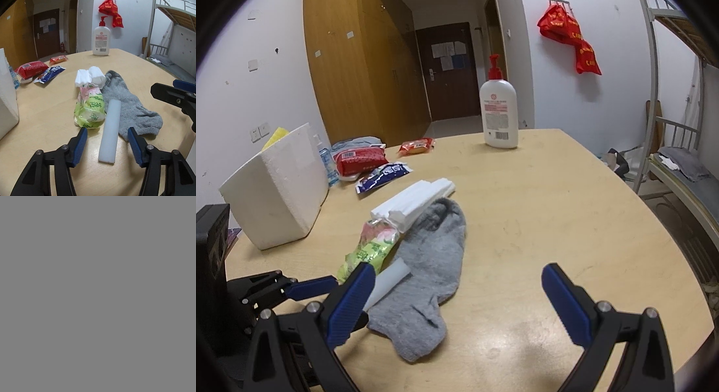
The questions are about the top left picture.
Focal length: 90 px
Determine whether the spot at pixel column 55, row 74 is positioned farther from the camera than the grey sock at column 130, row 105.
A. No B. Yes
B

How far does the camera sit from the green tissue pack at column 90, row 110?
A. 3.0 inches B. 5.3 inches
B

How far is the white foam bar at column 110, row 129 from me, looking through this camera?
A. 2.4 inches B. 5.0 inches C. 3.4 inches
B

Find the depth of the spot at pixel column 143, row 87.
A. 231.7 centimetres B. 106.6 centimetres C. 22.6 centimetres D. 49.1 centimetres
C

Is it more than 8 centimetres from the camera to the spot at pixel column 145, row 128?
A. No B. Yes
B

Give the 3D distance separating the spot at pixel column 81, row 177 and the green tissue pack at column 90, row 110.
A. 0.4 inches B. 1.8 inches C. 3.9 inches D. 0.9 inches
C

